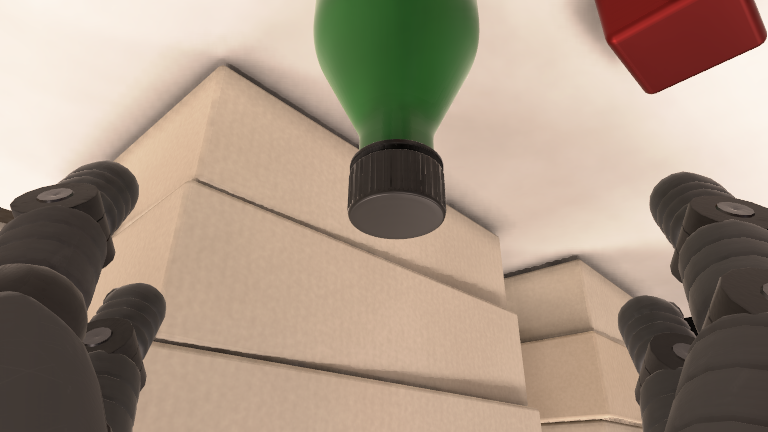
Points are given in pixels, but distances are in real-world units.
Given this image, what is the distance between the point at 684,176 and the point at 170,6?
426mm

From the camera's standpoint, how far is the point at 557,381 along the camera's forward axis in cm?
79.8

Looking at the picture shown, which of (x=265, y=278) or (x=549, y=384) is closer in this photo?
(x=265, y=278)

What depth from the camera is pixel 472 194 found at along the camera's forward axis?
2.268 ft

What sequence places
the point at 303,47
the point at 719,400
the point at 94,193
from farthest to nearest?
the point at 303,47 → the point at 94,193 → the point at 719,400

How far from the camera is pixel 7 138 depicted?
0.585 meters

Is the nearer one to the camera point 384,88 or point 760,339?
point 760,339

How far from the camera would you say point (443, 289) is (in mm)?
594

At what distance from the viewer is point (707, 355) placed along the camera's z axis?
0.213 feet

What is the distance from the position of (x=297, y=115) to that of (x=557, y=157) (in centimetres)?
32.0

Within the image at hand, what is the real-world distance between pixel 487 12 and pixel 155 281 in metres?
0.343

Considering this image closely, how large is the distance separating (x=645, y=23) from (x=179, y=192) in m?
0.374

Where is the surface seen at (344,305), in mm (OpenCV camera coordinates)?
(-37, 85, 469)

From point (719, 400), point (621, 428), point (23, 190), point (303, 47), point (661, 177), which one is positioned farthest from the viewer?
point (621, 428)

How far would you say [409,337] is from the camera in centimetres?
52.2

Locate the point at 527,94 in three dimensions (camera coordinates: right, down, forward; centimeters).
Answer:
(14.8, -12.5, 51.0)

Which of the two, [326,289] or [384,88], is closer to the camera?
[384,88]

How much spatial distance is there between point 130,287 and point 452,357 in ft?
1.547

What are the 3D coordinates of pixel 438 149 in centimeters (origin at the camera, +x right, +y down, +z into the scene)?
(6.6, -8.0, 59.7)

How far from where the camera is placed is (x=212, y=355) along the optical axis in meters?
0.357

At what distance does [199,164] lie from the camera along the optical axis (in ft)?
1.339

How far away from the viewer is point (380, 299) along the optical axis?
0.508m

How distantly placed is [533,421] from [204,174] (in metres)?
0.485
